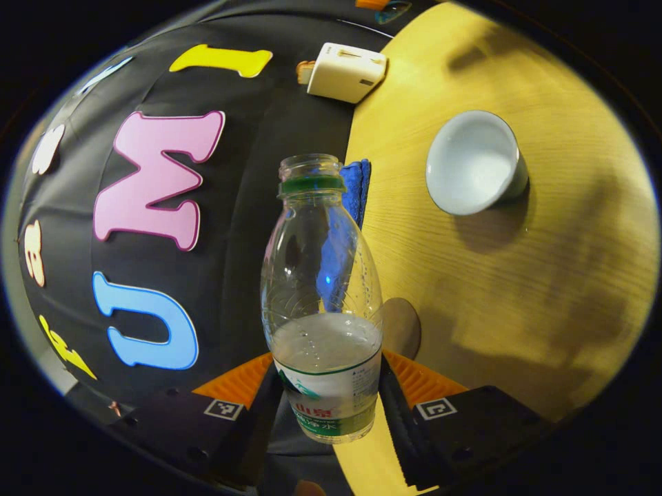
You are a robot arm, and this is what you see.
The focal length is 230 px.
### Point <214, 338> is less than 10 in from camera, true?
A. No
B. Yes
A. No

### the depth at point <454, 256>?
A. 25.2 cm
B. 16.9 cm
B. 16.9 cm

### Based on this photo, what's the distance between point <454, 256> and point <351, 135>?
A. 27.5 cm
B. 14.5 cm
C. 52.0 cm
C. 52.0 cm

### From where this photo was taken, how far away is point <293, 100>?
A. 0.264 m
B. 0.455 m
B. 0.455 m

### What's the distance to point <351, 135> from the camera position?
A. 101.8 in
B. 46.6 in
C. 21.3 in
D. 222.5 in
C. 21.3 in

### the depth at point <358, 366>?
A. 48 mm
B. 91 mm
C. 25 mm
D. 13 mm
B. 91 mm

